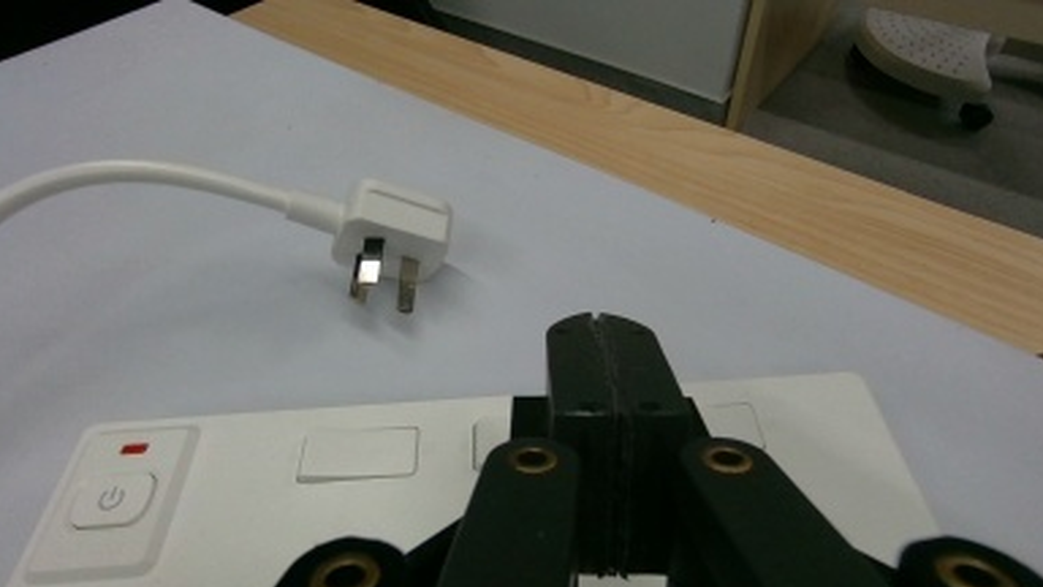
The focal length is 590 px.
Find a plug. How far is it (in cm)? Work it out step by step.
Position in the image: (392, 237)
Edge pixels: (337, 229), (437, 263)
Size in the image = √((437 - 337)² + (263 - 229)²) = 106 px
Actual size ≈ 3.5 cm
Depth = focal length × actual size / size in the image = 590 × 3.5 / 106 = 19.5 cm
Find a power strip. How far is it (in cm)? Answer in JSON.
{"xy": [196, 501], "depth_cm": 14.3}
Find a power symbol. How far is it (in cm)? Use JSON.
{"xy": [112, 495], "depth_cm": 14.3}
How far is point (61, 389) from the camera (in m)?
0.197
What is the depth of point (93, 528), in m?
0.138
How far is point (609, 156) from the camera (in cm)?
31.0
